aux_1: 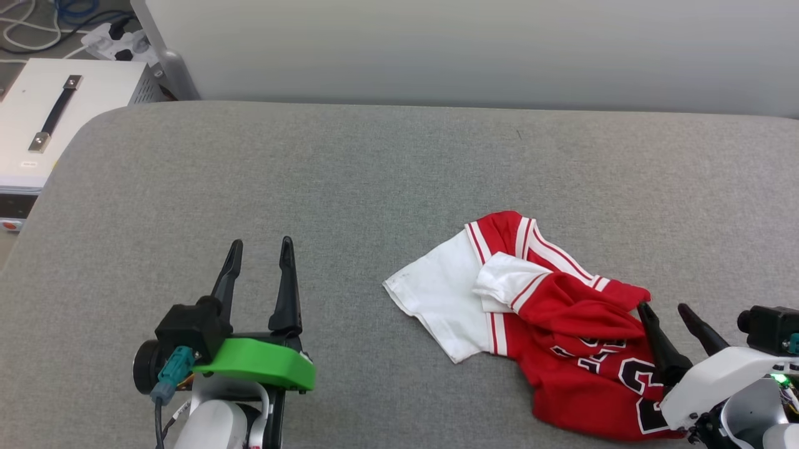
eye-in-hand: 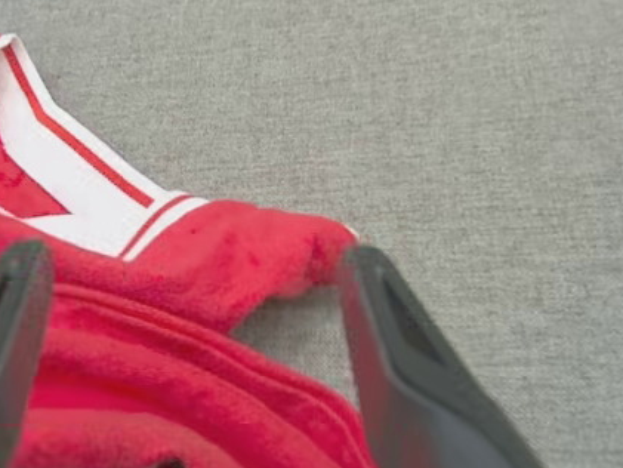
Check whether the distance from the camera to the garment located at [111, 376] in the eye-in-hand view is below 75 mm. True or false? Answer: False.
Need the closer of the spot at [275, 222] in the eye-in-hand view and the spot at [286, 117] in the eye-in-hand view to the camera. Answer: spot at [275, 222] in the eye-in-hand view
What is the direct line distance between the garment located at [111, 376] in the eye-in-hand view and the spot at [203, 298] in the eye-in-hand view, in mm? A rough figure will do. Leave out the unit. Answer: 28
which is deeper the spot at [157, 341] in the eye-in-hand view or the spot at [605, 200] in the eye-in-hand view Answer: spot at [605, 200] in the eye-in-hand view
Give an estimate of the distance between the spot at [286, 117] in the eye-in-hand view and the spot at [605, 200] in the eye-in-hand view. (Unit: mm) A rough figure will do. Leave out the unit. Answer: 91
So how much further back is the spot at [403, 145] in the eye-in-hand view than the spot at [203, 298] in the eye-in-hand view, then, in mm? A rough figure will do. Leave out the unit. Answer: 55
